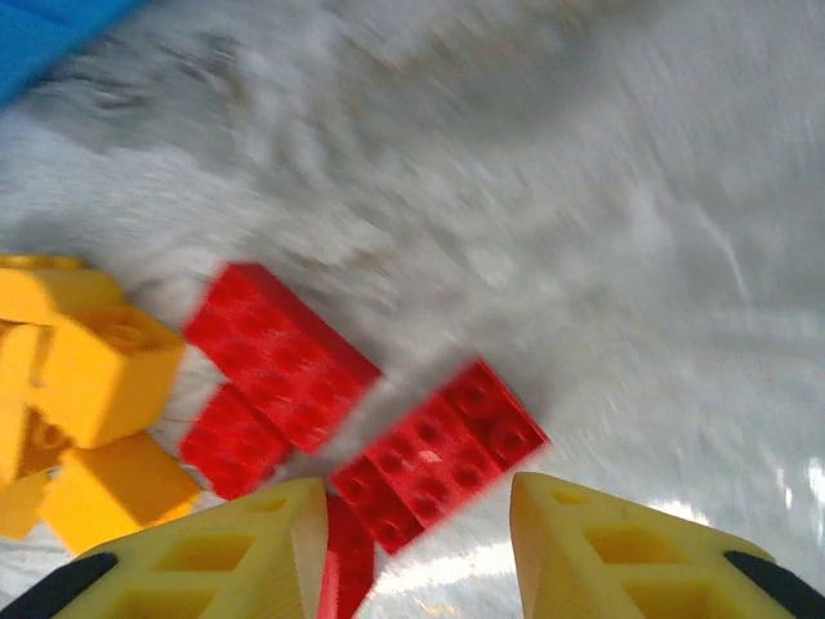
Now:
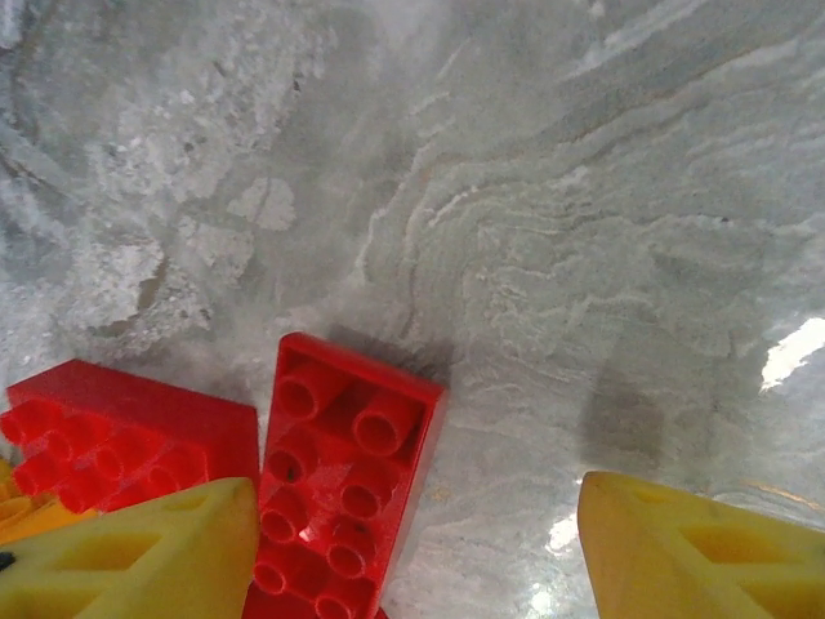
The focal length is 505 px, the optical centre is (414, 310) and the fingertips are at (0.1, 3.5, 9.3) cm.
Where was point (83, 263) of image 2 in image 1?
[322, 210]
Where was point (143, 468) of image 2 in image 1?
[308, 367]
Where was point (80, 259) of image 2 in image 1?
[322, 207]
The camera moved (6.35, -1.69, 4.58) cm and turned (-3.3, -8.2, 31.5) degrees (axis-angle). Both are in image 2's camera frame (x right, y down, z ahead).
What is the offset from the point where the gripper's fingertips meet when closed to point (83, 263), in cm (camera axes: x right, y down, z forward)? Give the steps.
Same point in image 1: (322, 210)
Lens distortion: small
Without the rotation = (322, 210) rotated by (3.3, 8.2, -31.5) degrees = (346, 227)
Shift in x = 346 − 83 = 263 px
Pixels from centre = 346 − 414 = -68 px
Depth = (focal length × move right − pixels from centre × move ahead) / shift = (505 × 6.35 − (-68) × 4.58) / 263 = (3206.75 − (-311.44)) / 263 = 3518.19 / 263 = 13.4 cm
Right of the camera = (x − centre x) × depth / focal length = (83 − 414) × 13.4 / 505 = -8.8 cm
Down from the camera = (y − centre y) × depth / focal length = (263 − 310) × 13.4 / 505 = -1.2 cm
From the fingertips = (right, down, depth) − fingertips = (-8.8, -1.2, 13.4) − (0.1, 3.5, 9.3) = (-8.9, -4.7, 4.1) cm
Is that point where the fingertips would close? no
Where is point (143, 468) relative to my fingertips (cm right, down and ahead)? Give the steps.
Same point in image 1: (308, 367)
Lens distortion: small
Without the rotation = (308, 367) rotated by (3.3, 8.2, -31.5) degrees = (415, 365)
Shift in x = 415 − 143 = 272 px
Pixels from centre = 415 − 414 = 1 px
Depth = (focal length × move right − pixels from centre × move ahead) / shift = (505 × 6.35 − 1 × 4.58) / 272 = (3206.75 − 4.58) / 272 = 3202.17 / 272 = 11.8 cm
Right of the camera = (x − centre x) × depth / focal length = (143 − 414) × 11.8 / 505 = -6.3 cm
Down from the camera = (y − centre y) × depth / focal length = (468 − 310) × 11.8 / 505 = 3.7 cm
From the fingertips = (right, down, depth) − fingertips = (-6.3, 3.7, 11.8) − (0.1, 3.5, 9.3) = (-6.4, 0.2, 2.5) cm
Is that point where the fingertips would close? no
